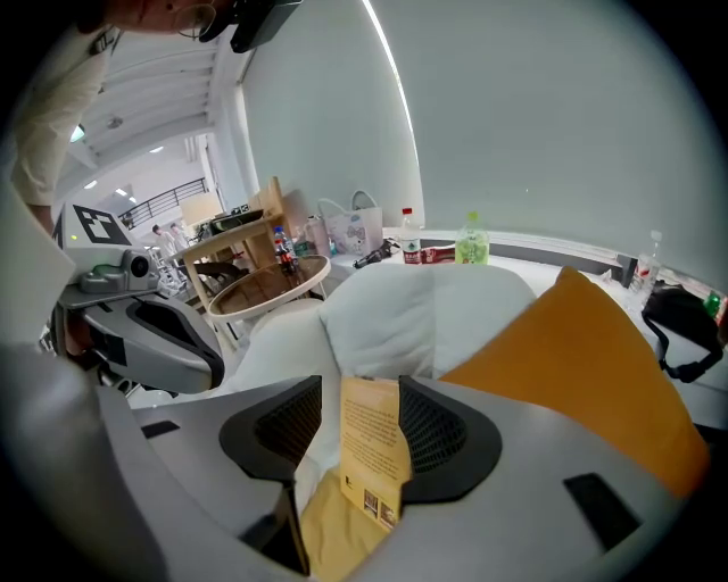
Prompt: What's the range from the camera to the surface at 338,431?
Response: about 28 cm

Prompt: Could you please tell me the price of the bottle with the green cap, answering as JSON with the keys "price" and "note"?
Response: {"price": null, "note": "The price can't be told from the photo."}

Prompt: Tell me the distance from the viewpoint to the book located at 373,439.
Response: about 19 cm

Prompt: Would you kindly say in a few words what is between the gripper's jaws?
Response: A yellowish item with printed text

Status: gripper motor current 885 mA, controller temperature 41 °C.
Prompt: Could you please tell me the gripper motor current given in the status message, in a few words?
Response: It is 885 mA.

Prompt: What is the distance between the camera and the surface at 499,365?
Response: about 19 cm

Prompt: how far is it the book located at 373,439 to the surface at 304,191
Response: about 141 cm

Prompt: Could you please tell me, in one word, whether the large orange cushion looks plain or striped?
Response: Plain

